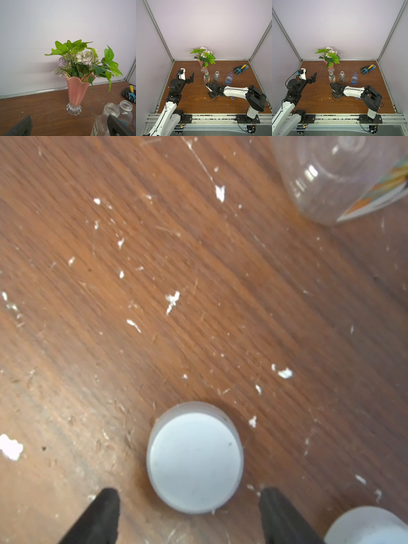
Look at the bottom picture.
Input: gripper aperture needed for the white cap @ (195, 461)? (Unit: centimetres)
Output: Close to 4.0 centimetres.
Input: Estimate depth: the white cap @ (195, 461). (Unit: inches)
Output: Roughly 4.1 inches.
